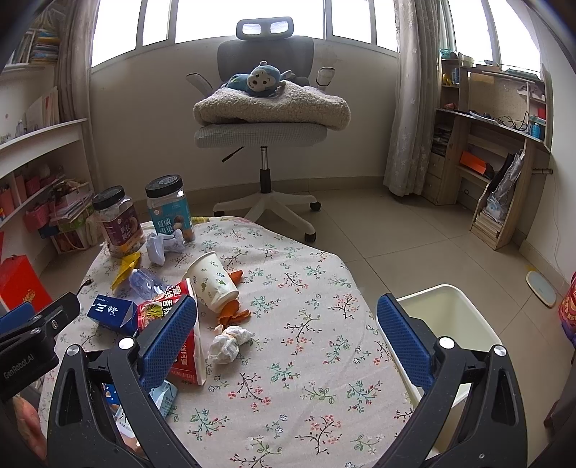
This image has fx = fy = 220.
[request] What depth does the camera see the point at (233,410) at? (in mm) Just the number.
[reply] 205
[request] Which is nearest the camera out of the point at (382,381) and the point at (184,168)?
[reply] point at (382,381)
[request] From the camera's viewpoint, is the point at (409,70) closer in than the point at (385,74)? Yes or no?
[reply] yes
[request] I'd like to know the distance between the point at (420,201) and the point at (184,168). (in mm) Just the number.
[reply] 1643
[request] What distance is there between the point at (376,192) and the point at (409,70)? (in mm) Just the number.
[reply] 918
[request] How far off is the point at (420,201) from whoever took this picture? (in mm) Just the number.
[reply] 1424
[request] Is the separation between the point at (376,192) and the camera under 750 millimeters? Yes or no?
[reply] no
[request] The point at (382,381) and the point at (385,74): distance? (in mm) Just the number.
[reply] 1738
